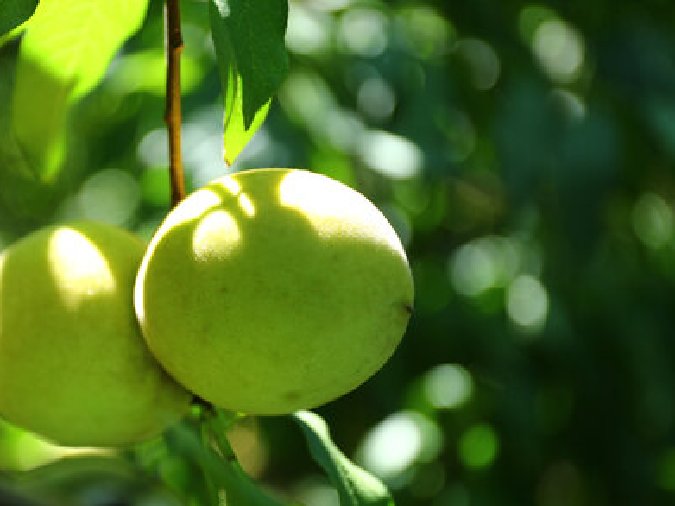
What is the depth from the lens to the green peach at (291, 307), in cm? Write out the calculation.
Edge pixels: (134, 291), (415, 291)
Real size across the view ≈ 4.6 cm
Size in the image = 415 - 134 = 281 px
Focal length ≈ 3840 px
Depth = focal length · real size / size in the image = 3840 · 4.6 / 281 = 62.9 cm
